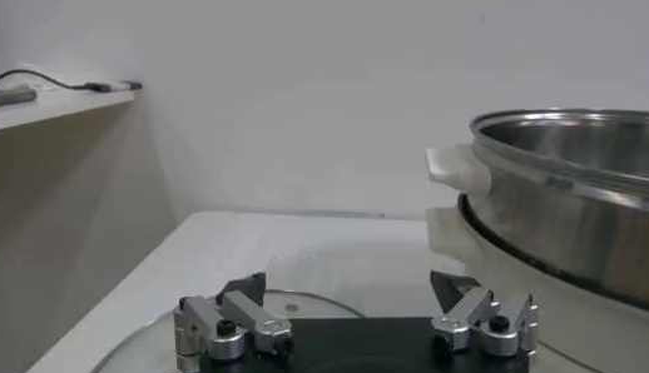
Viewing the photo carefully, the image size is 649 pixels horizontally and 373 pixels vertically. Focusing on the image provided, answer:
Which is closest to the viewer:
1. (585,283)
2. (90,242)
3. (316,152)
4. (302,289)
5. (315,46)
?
(585,283)

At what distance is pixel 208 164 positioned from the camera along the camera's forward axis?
2.359ft

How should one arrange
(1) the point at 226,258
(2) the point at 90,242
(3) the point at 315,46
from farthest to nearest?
(2) the point at 90,242 > (3) the point at 315,46 > (1) the point at 226,258

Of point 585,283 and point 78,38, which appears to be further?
point 78,38

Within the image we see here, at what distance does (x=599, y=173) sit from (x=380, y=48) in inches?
17.94

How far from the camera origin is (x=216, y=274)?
532mm

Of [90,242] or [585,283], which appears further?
[90,242]

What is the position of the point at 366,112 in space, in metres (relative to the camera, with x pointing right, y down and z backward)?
(0.067, -0.119, -0.659)

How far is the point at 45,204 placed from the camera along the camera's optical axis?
77.8cm

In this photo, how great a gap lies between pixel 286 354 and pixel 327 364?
0.056ft

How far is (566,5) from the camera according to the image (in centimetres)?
57.4

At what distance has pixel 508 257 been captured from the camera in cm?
27.9

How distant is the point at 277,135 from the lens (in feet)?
2.258

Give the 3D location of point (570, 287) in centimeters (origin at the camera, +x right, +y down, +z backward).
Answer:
(14.8, 6.1, -24.5)

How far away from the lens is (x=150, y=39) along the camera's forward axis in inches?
25.96

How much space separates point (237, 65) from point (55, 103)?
259mm

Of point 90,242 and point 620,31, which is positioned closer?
point 620,31

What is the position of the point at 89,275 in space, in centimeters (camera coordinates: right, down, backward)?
(-47.0, 17.9, -82.3)

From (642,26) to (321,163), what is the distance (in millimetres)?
508

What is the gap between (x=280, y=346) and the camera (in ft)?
0.509

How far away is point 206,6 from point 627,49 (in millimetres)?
628

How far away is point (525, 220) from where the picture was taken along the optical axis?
270 mm

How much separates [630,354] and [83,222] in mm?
840
